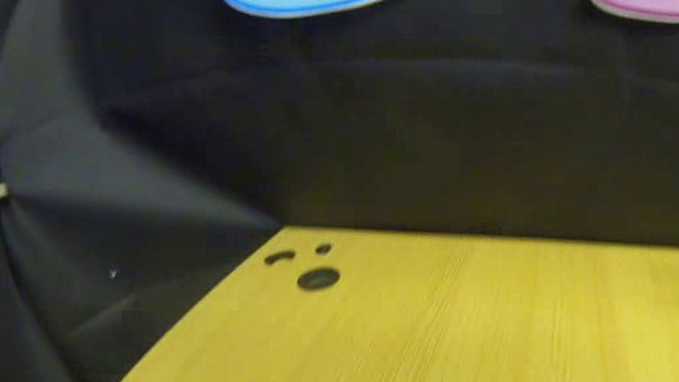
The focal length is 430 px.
Of the point at x=459, y=20 and the point at x=527, y=258, the one nearer the lens is the point at x=459, y=20.
The desktop at x=418, y=337 appears at a camera distance of 37.1 centimetres.
Looking through the camera, the point at x=515, y=360 is about 31.1 centimetres away.
The distance from the camera to the point at x=346, y=62 comes out to 45.3 centimetres.
